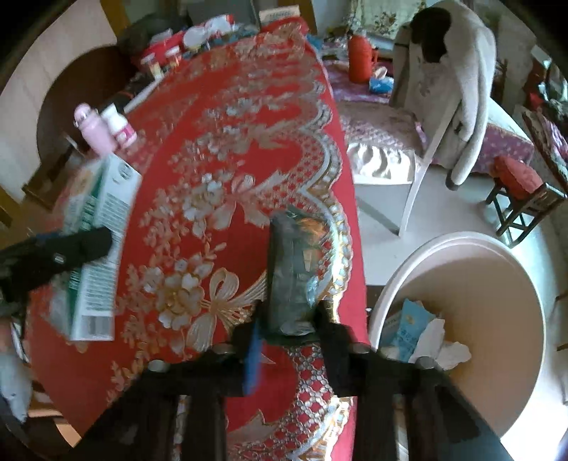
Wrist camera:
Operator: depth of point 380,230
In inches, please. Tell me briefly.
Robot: Point 380,230 sits about 38.2 inches away.
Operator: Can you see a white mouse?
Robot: no
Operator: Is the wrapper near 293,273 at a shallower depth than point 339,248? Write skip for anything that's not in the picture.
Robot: yes
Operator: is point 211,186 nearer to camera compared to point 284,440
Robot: no
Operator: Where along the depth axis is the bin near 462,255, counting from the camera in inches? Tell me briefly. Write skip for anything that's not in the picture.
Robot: I'd say 8.2 inches.
